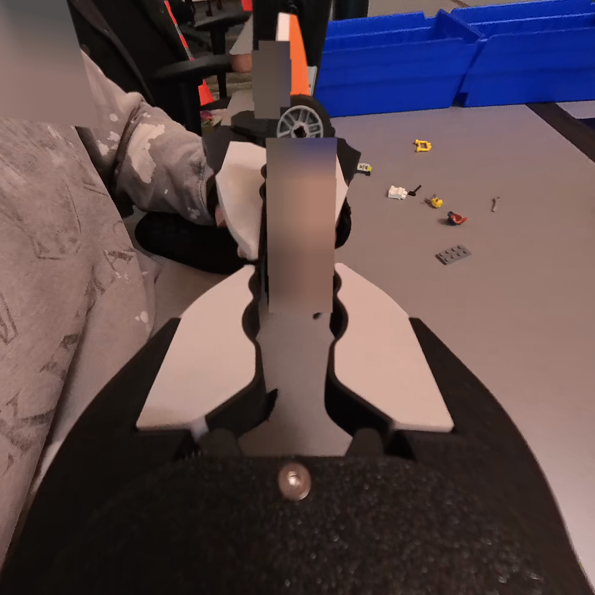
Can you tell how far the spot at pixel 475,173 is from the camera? Approximately 378 mm
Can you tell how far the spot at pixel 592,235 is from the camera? Approximately 299 mm
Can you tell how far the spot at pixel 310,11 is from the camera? Approximately 151 mm
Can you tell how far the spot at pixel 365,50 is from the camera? Approximately 420 mm
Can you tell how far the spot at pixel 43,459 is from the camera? Approximately 185 mm
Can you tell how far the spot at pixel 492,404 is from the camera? Approximately 68 mm
